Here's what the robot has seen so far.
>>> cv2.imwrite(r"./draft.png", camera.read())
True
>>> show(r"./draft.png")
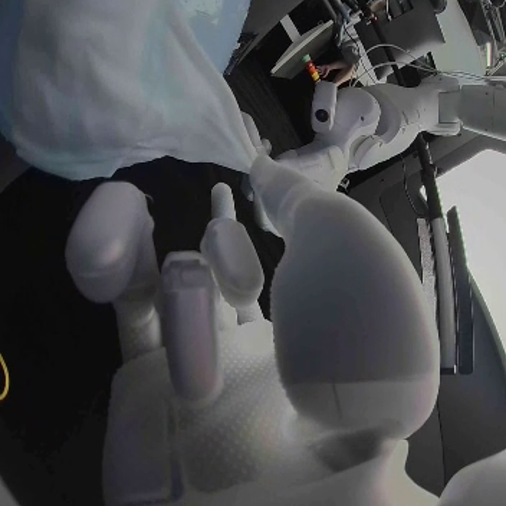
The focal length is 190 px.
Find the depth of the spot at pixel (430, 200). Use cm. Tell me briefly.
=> I'd estimate 42.8 cm.
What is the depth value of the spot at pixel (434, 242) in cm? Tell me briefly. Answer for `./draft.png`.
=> I'd estimate 39.8 cm.
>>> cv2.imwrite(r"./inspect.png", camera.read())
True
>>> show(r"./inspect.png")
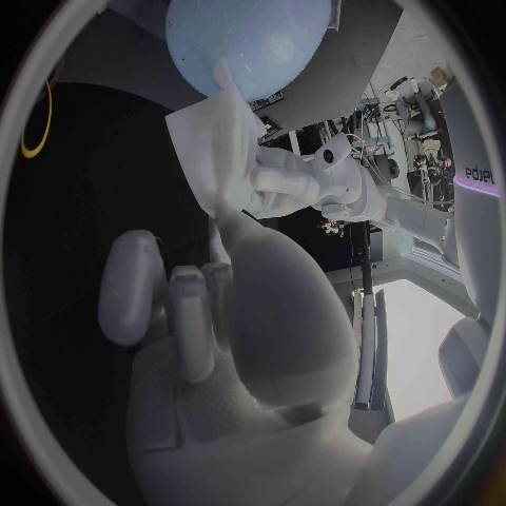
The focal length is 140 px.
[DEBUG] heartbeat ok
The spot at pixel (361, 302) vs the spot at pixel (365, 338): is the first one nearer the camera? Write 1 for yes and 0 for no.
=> 0
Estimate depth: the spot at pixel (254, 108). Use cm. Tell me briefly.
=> The spot at pixel (254, 108) sits about 36.0 cm away.
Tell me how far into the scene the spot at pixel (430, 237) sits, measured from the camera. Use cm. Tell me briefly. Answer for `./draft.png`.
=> 41.3 cm, roughly.
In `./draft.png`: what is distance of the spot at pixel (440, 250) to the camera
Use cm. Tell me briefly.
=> Estimated at 37.7 cm.
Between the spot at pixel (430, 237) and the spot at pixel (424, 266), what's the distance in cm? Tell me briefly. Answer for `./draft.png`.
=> That's roughly 7.9 cm.
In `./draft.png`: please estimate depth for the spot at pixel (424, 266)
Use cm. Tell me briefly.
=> Close to 40.3 cm.
